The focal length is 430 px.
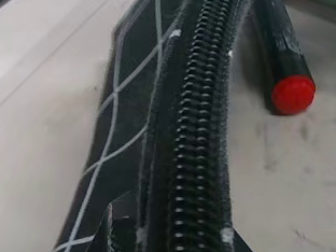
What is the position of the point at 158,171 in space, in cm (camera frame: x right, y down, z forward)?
(-0.1, 0.7, 6.5)

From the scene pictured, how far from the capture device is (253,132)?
0.618 ft

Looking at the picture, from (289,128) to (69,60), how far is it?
144mm

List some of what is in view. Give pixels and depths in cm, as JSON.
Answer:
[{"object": "red marker", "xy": [283, 53], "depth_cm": 20.0}]

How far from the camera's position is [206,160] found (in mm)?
65

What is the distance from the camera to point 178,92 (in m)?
0.072

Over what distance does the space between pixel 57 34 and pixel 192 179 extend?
256 millimetres

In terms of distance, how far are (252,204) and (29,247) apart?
0.089 meters

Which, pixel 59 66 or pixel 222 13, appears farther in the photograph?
pixel 59 66

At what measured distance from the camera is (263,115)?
195mm

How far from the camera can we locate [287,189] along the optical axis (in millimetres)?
163

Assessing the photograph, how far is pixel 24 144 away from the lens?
0.215 metres

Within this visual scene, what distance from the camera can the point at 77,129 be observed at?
215 millimetres

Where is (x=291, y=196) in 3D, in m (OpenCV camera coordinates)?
(0.045, 0.026, 0.160)

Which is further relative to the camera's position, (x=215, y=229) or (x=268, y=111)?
(x=268, y=111)

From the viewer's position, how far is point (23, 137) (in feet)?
0.724
